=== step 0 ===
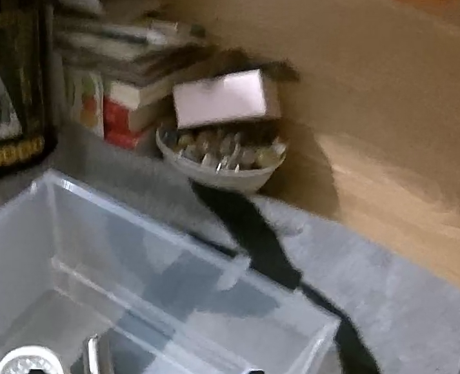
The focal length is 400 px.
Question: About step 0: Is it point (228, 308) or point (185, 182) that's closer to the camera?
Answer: point (228, 308)

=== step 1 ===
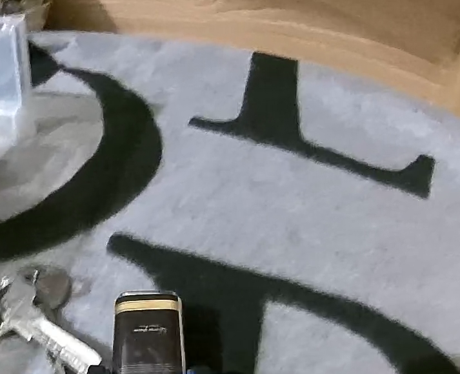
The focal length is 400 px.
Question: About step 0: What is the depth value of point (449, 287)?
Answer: roughly 30.2 cm

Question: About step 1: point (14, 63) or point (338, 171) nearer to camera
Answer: point (14, 63)

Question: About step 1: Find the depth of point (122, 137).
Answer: roughly 23.0 cm

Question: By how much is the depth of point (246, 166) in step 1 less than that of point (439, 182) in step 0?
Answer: 10.2 cm

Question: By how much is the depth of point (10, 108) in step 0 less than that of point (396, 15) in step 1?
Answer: 11.6 cm

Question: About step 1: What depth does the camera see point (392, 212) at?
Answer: roughly 22.2 cm

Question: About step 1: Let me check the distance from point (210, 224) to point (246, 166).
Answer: roughly 5.3 cm

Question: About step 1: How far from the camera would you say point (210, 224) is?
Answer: roughly 18.6 cm

